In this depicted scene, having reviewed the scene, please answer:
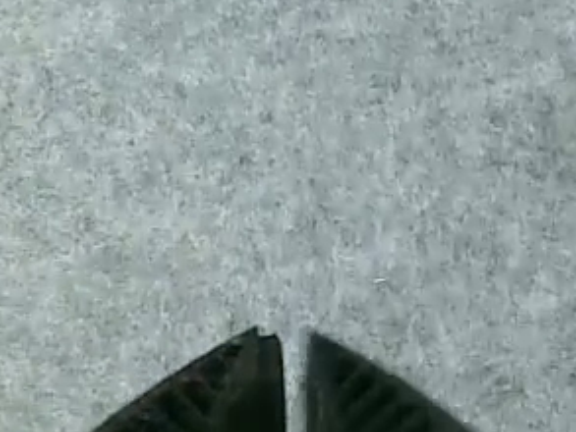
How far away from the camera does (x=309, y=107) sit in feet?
0.772

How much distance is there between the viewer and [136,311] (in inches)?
9.40

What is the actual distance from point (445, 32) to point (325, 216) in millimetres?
58

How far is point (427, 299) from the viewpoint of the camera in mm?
228

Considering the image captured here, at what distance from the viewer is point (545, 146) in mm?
226

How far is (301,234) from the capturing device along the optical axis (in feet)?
0.766

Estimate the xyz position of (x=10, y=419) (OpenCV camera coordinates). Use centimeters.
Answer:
(-7.4, 5.4, 24.2)

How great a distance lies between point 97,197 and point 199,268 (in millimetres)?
34

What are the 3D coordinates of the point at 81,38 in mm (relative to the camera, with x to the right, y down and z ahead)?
(-56, -49, 246)

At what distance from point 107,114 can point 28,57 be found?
0.028 m

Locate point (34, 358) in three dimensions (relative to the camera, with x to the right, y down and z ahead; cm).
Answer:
(-6.7, 3.8, 24.2)

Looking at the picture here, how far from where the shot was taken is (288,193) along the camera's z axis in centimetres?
23.5

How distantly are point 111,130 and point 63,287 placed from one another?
0.044m

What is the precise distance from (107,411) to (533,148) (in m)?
0.131

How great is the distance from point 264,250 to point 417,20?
0.073 metres

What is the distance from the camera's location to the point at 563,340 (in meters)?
0.224

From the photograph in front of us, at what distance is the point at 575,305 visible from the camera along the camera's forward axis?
224 millimetres

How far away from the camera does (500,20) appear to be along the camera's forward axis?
9.05 inches
